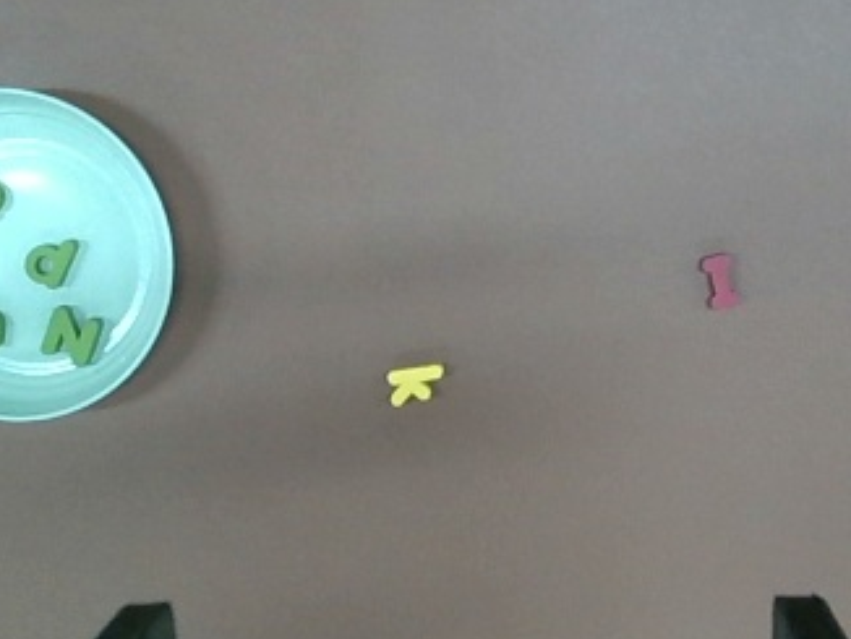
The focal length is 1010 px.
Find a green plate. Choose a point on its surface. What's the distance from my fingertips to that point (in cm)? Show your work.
Where the fingertips would meet: pixel (477, 614), depth ≈ 16.4 cm
Green plate: pixel (6, 236), depth ≈ 60.7 cm
Forward = object depth - fingertip depth = 60.7 - 16.4 = 44.3 cm
Right of the fingertips ≈ -31.4 cm
Down from the fingertips ≈ -6.6 cm
Distance = √(forward² + right² + down²) = √(44.3² + (-31.4)² + (-6.6)²) = 54.7 cm
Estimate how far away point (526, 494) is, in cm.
62.8
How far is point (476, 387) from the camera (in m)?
0.620
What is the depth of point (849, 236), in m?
0.604
